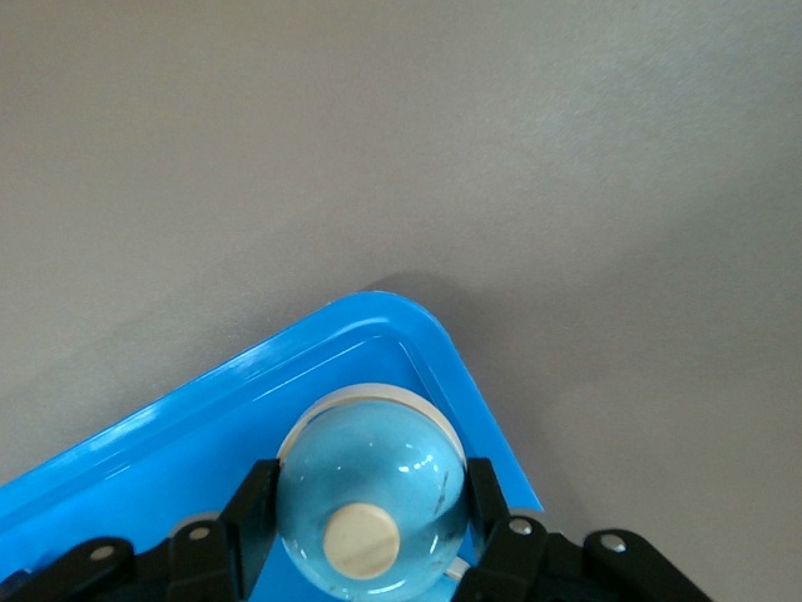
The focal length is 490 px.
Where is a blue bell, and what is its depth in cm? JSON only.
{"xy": [364, 501], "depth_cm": 12.6}
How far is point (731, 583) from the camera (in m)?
0.245
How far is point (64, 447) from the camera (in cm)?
26.7
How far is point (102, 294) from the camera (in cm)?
25.2
